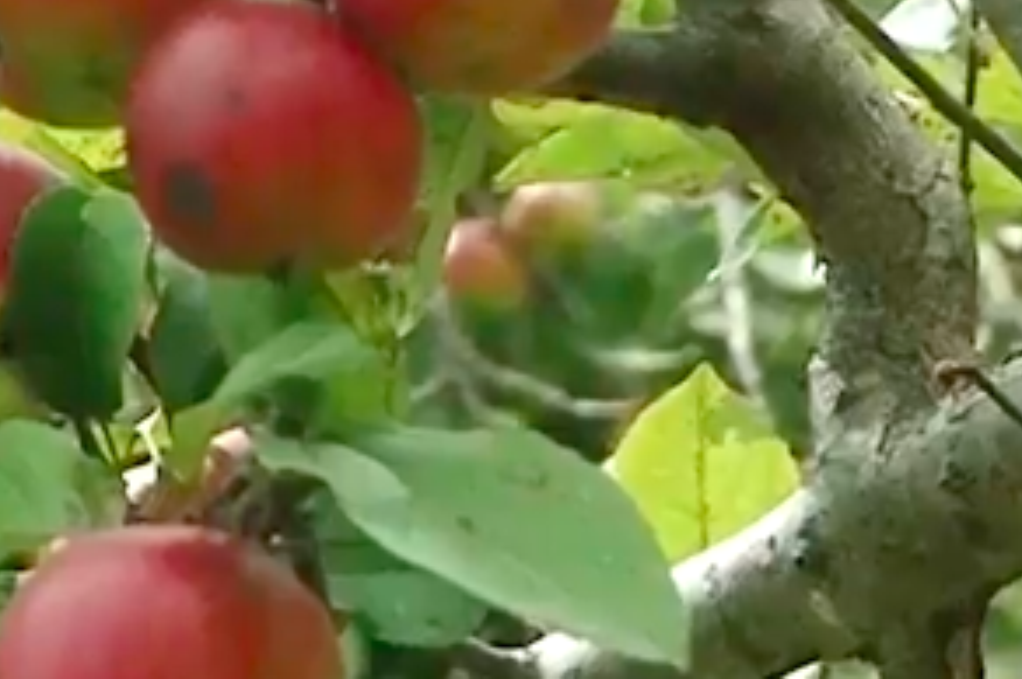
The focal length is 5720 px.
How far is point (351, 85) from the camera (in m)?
1.043
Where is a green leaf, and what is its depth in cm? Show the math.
Location: (509, 530)
Opposite edges: (257, 435), (687, 610)
Size in the image = √((687 - 257)² + (610 - 435)²) = 464 px
Actual size ≈ 8.4 cm
Distance from the camera = focal length · actual size / size in the image = 5720 · 8.4 / 464 = 103.6 cm
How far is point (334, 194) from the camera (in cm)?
104.4
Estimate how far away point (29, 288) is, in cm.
111.6
